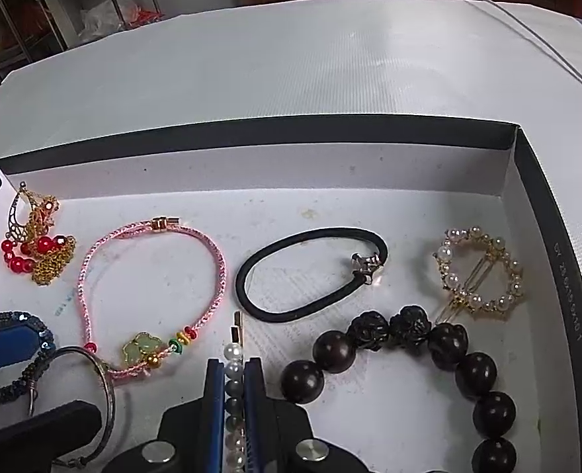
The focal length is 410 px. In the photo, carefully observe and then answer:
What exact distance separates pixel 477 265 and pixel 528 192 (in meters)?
0.037

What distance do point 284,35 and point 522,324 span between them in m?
0.316

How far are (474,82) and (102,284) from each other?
0.270m

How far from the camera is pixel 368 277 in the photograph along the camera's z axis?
0.505 ft

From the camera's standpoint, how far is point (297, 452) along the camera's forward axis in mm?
74

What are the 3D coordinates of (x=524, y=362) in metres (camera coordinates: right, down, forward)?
(0.086, 0.043, 0.125)

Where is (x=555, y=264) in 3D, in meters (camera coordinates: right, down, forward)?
(0.092, 0.007, 0.119)

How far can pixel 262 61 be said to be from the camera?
31.3cm

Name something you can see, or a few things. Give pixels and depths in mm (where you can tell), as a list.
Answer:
- black bead bracelet (446, 362)
- pearl brooch (476, 271): 147 mm
- pearl hair clip (233, 370)

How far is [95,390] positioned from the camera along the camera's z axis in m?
0.137

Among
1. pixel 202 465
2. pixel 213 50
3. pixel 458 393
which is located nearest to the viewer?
pixel 202 465

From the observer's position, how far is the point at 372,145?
17.5 centimetres

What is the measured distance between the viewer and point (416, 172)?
0.179 m

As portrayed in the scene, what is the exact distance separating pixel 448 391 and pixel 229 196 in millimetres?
134

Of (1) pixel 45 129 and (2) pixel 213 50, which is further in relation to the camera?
(2) pixel 213 50

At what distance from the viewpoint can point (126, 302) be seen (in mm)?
164

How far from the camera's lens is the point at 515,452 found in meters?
0.097

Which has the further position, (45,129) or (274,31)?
(274,31)
